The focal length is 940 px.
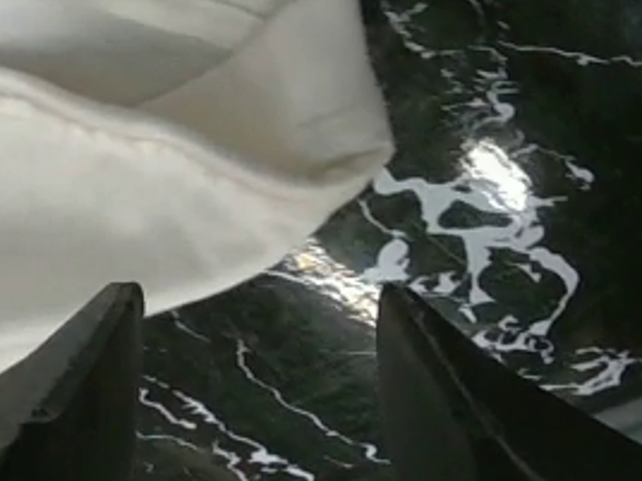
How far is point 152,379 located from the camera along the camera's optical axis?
28.8 centimetres

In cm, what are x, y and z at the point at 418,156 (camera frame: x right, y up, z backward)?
(2.2, 1.9, -21.6)

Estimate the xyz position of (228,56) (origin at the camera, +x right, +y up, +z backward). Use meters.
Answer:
(-0.019, 0.038, -0.191)

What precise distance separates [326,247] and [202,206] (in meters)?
0.054

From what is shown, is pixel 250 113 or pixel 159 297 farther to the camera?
pixel 159 297

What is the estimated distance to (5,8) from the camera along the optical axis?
0.601 feet

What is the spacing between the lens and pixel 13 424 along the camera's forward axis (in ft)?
0.296

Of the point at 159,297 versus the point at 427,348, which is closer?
the point at 427,348

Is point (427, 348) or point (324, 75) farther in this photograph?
point (324, 75)

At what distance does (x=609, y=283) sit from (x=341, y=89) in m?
0.109

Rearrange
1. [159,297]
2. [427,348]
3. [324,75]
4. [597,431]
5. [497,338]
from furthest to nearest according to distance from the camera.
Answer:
1. [497,338]
2. [159,297]
3. [324,75]
4. [427,348]
5. [597,431]

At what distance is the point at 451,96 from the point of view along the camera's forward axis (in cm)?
20.2

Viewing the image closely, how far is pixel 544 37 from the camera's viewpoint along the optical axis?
19.0 cm

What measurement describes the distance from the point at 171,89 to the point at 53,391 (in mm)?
108

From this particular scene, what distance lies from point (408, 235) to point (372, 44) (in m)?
0.061

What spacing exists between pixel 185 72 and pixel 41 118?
3.3cm

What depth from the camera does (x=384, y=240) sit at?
0.778 feet

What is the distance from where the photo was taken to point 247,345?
273mm

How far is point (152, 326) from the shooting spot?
26.7 centimetres

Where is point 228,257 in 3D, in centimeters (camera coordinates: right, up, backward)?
(-2.0, -0.3, -19.8)

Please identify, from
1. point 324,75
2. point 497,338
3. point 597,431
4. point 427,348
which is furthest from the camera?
point 497,338

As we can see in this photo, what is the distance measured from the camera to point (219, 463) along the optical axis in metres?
0.327

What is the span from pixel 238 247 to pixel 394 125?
45 mm
